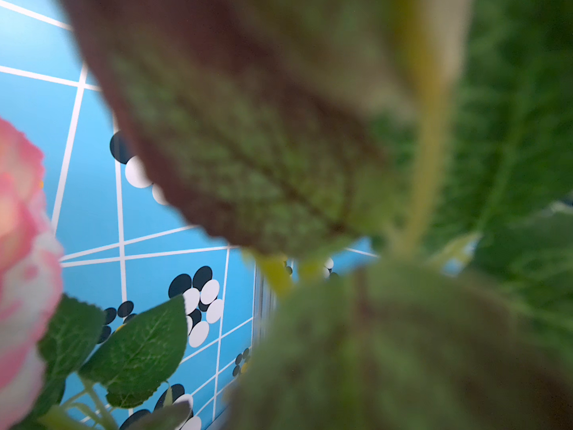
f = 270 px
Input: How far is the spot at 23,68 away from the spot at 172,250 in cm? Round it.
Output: 26 centimeters
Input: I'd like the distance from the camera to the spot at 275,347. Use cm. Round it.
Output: 6 centimeters
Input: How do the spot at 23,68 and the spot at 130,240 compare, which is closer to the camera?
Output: the spot at 23,68
